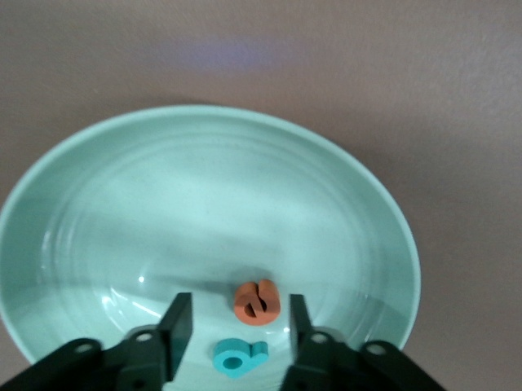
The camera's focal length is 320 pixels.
Should you shift left or right to be lined up with the green plate located at (98, 188)?
Left
